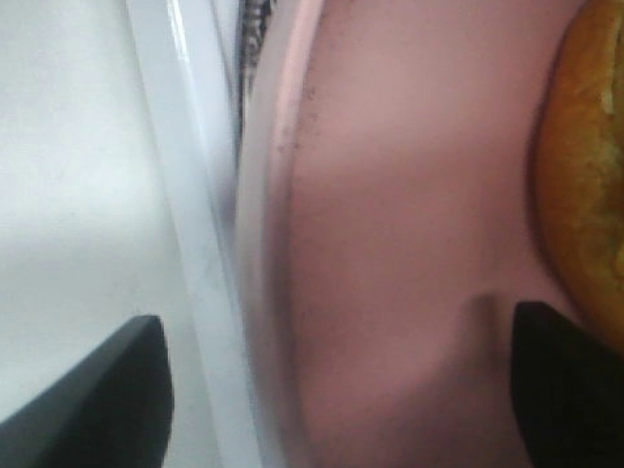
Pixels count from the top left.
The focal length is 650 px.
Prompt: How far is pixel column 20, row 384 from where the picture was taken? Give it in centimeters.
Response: 14.9 cm

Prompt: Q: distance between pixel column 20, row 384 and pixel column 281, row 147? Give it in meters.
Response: 0.096 m

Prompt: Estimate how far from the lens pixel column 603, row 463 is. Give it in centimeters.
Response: 8.9 cm

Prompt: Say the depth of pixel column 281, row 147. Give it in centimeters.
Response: 8.7 cm

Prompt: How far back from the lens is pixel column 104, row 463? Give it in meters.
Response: 0.091 m

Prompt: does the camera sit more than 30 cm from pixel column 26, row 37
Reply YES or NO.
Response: NO

